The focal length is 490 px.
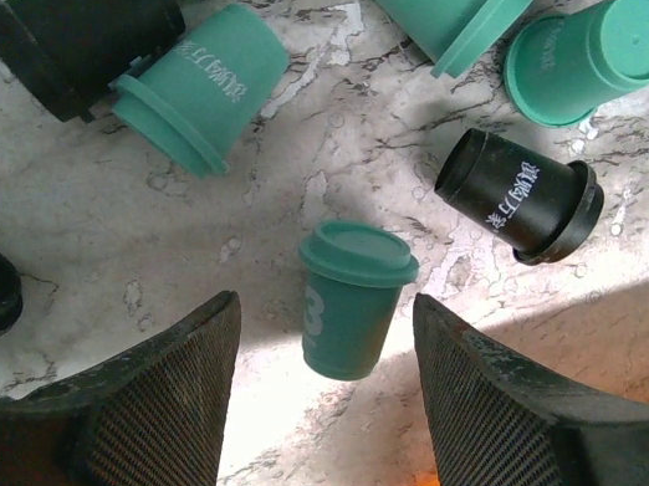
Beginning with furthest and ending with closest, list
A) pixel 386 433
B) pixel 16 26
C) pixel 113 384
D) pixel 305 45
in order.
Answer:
1. pixel 386 433
2. pixel 305 45
3. pixel 16 26
4. pixel 113 384

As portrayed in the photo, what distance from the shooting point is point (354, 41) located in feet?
0.51

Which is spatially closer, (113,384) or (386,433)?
(113,384)

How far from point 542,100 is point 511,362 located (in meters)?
0.10

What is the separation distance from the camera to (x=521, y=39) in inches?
6.12

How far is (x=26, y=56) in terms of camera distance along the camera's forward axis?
114 mm

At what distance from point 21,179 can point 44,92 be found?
0.138 ft

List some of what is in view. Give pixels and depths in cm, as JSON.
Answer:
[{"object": "teal pod", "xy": [353, 303], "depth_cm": 13.8}]

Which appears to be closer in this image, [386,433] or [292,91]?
[292,91]

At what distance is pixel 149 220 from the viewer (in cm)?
15.6

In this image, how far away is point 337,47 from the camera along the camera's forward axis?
0.510ft

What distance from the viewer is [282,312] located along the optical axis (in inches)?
6.56

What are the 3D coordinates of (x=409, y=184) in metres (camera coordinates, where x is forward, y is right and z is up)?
(0.166, 0.029, 0.020)

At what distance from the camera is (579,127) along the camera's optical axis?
0.17m

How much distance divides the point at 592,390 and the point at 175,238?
0.12 meters

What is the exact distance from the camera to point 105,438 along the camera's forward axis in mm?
63

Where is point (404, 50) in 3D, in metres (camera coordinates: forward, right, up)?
(0.158, 0.026, 0.063)

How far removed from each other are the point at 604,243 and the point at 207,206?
145 mm
